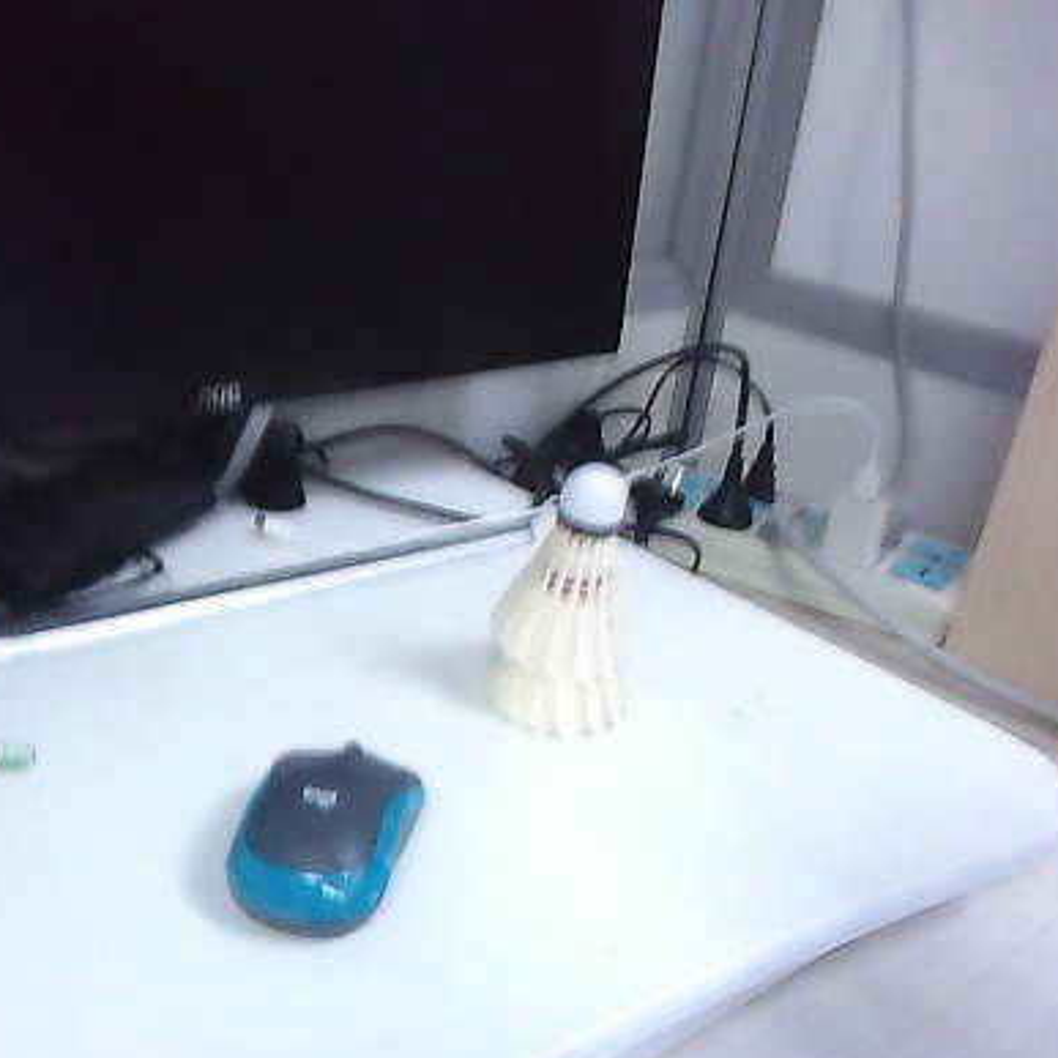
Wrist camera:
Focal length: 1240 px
Before I do anything, I need to know how wide the mouse is. Measure in centimeters. 5.2 centimetres
Of the two, the power strip and the mouse, which one is farther back? the power strip
